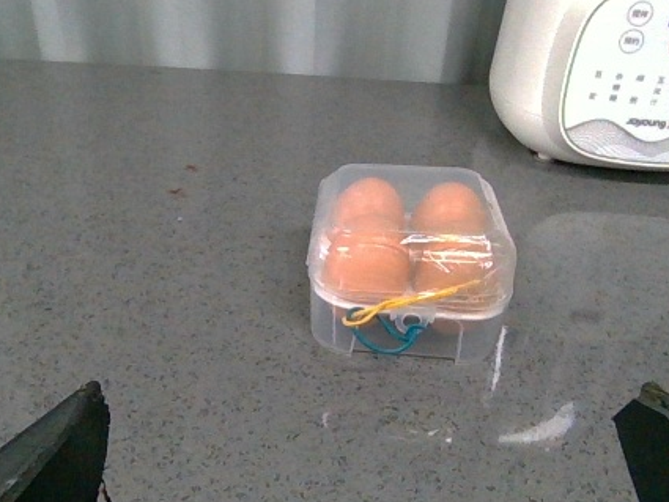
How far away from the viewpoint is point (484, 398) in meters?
0.295

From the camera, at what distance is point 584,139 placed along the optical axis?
50.3 cm

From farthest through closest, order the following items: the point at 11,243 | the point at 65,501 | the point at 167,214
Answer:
the point at 167,214 > the point at 11,243 > the point at 65,501

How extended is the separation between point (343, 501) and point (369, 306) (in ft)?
0.303

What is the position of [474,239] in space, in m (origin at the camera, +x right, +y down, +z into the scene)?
(0.065, -0.005, 0.298)

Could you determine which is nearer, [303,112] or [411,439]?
[411,439]

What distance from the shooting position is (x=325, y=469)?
0.823 feet

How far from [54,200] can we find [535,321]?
12.92 inches

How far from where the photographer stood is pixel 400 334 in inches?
11.77

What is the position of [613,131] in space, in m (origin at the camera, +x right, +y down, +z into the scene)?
(0.215, -0.092, 0.497)

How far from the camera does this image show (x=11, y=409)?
10.39 inches

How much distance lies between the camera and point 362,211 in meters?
0.331

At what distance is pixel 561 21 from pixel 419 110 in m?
0.197

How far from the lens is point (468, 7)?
0.721 m

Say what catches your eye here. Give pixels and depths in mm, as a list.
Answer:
- box [411,263]: 301 mm

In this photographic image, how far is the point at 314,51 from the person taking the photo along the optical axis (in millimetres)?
744

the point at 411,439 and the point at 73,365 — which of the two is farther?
the point at 73,365

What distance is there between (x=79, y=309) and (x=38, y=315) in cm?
2.1
